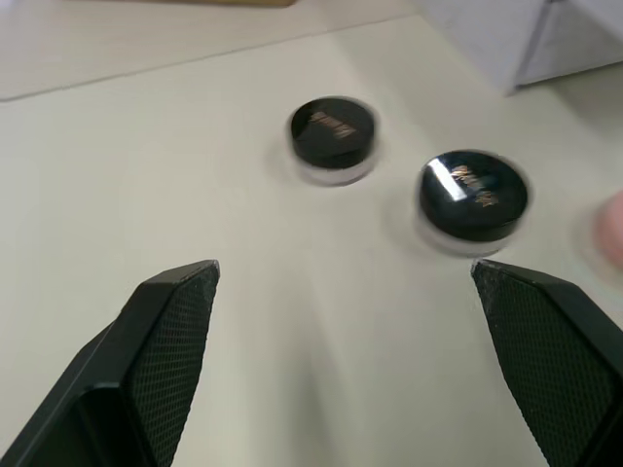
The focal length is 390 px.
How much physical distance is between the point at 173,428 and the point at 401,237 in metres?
0.15

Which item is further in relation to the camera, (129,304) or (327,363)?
(327,363)

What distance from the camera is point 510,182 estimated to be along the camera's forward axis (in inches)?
7.12

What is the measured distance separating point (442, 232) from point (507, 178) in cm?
4.3

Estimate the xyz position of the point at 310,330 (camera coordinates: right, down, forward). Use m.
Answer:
(0.000, 0.045, 0.176)

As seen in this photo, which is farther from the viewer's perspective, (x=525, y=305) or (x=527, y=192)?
(x=527, y=192)

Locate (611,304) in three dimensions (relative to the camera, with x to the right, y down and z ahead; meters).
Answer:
(0.135, 0.032, 0.167)

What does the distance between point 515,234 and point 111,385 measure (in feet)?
0.64

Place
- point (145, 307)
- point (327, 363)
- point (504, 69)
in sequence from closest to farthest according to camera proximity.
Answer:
point (145, 307), point (327, 363), point (504, 69)

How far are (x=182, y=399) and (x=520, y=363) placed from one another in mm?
69

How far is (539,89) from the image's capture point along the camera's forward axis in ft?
0.83

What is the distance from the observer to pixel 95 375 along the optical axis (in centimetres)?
5.8

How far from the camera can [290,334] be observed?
0.574 ft

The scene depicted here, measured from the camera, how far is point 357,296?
0.598 ft

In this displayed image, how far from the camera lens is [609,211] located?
0.18m

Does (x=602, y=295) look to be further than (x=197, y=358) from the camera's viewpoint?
Yes

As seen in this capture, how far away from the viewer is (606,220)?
0.18 m

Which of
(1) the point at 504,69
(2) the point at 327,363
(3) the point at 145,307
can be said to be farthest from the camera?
(1) the point at 504,69

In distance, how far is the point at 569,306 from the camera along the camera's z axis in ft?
0.23

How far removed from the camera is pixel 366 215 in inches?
8.36

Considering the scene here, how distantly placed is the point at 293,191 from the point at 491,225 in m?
0.11

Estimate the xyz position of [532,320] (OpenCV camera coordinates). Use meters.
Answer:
(0.045, 0.018, 0.076)
